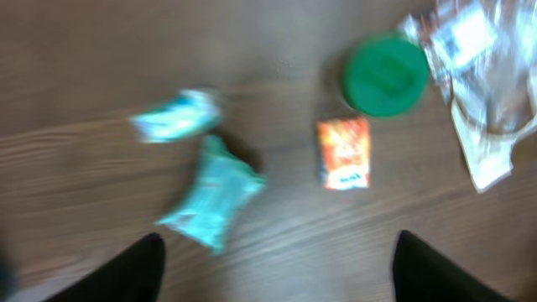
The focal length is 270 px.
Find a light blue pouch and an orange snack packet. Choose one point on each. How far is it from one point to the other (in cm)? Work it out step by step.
Light blue pouch: pixel (228, 184), depth: about 29.2 cm
Orange snack packet: pixel (344, 133), depth: about 28.7 cm
Offset in the image plane: about 13.4 cm
Depth offset = 29.2 - 28.7 = 0.5 cm
Total distance = sqrt(offset in the image plane^2 + depth offset^2) = sqrt(13.4^2 + 0.5^2) = 13.4 cm
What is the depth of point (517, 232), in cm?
34.7
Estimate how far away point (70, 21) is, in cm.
27.7
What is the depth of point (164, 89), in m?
0.296
